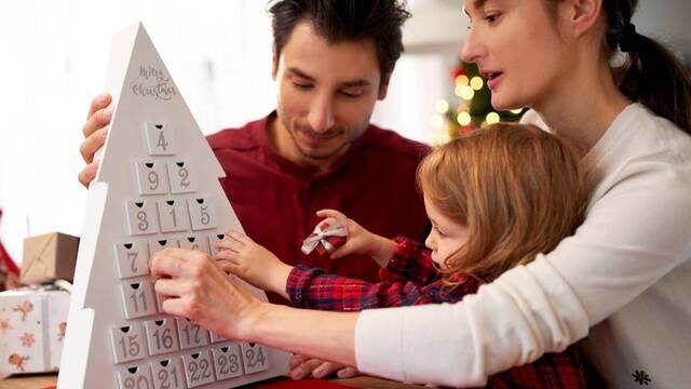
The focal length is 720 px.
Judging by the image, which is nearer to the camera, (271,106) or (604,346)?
(604,346)

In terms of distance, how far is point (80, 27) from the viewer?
2.49 meters

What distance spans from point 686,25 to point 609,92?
221 centimetres

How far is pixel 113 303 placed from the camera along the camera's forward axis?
99 centimetres

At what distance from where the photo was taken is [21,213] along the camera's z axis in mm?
2369

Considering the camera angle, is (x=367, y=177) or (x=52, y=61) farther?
(x=52, y=61)

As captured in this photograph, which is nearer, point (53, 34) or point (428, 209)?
point (428, 209)

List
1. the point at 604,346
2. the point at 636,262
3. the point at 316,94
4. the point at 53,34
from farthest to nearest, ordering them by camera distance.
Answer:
the point at 53,34, the point at 316,94, the point at 604,346, the point at 636,262

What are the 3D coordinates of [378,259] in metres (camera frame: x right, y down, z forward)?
(0.06, 0.12, 1.29)

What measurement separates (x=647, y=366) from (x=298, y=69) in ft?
2.86

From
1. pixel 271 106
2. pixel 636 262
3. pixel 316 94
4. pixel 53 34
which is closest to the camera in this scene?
pixel 636 262

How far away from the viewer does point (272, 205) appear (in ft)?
5.49

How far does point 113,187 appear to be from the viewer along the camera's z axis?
1.01 metres

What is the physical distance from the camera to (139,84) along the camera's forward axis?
3.52ft

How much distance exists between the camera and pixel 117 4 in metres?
2.55

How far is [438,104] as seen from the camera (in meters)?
3.77

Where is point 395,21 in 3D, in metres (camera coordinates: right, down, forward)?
(0.11, -0.40, 1.64)

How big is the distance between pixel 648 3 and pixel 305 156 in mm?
2157

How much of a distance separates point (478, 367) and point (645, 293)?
33 cm

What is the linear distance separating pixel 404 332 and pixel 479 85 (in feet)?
8.77

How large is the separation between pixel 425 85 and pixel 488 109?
67 cm

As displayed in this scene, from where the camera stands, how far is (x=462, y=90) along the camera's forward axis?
338 cm

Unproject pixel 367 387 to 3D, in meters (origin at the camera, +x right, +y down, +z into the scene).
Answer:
(0.04, 0.31, 1.17)
